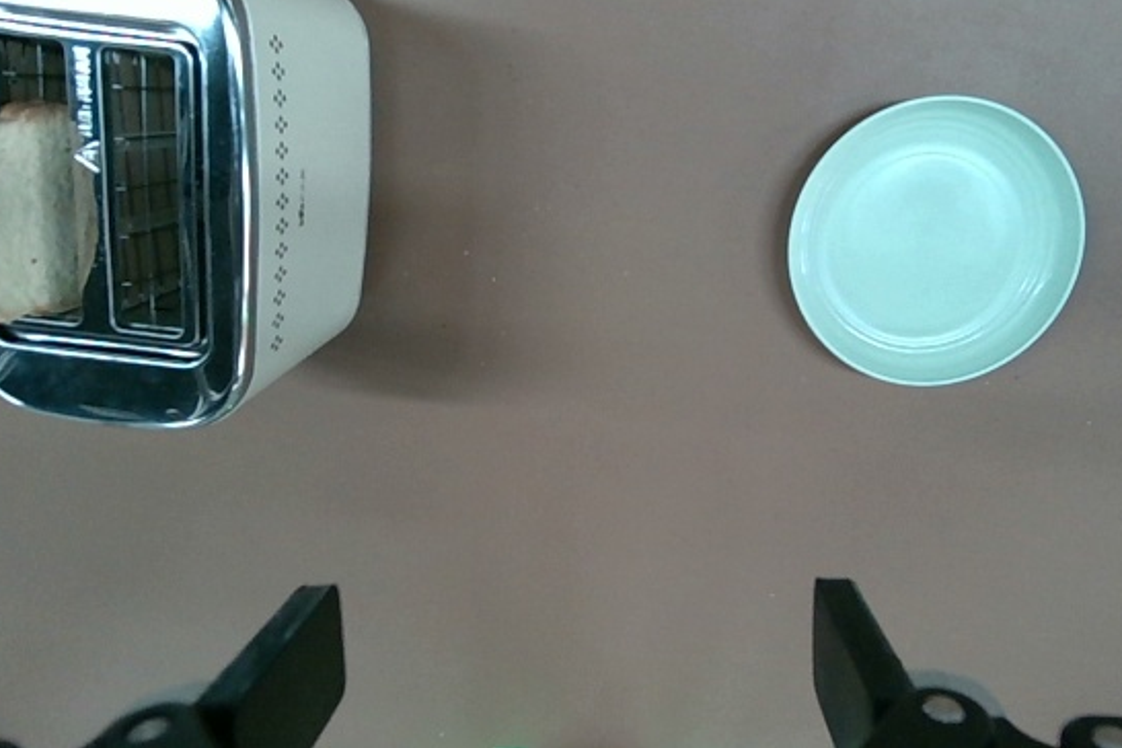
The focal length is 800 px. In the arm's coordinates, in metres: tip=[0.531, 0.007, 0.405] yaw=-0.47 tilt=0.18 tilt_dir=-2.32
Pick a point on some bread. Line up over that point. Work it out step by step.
Bread: at (31, 192)
Going straight down, the gripper lands at: (647, 236)
Offset right in the picture ≈ -0.285 m
Offset up in the picture ≈ 0.060 m
Picture right, in the arm's axes = (cos(yaw), sin(yaw)) = (cos(-0.47), sin(-0.47)) = (0.892, -0.453)
Picture up, in the arm's axes = (-sin(yaw), cos(yaw)) = (0.453, 0.892)
Move = offset right × picture right + offset up × picture up = -0.285 × (0.892, -0.453) + 0.060 × (0.453, 0.892) = (-0.227, 0.183) m
New position = tip + move = (0.531, 0.007) + (-0.227, 0.183) = (0.304, 0.190) m
Length of the move = √((-0.227)² + 0.183²) = 0.292 m
Lined up before moving (within 0.02 m)? 0.292 ≥ 0.02, so no
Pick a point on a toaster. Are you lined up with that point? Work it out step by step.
Toaster: at (208, 72)
Going straight down, the gripper lands at: (647, 236)
Offset right in the picture ≈ -0.195 m
Offset up in the picture ≈ 0.113 m
Picture right, in the arm's axes = (cos(yaw), sin(yaw)) = (cos(-0.47), sin(-0.47)) = (0.892, -0.453)
Picture up, in the arm's axes = (-sin(yaw), cos(yaw)) = (0.453, 0.892)
Move = offset right × picture right + offset up × picture up = -0.195 × (0.892, -0.453) + 0.113 × (0.453, 0.892) = (-0.123, 0.189) m
New position = tip + move = (0.531, 0.007) + (-0.123, 0.189) = (0.408, 0.196) m
Length of the move = √((-0.123)² + 0.189²) = 0.225 m
Lined up (within 0.02 m)? 0.225 ≥ 0.02, so no
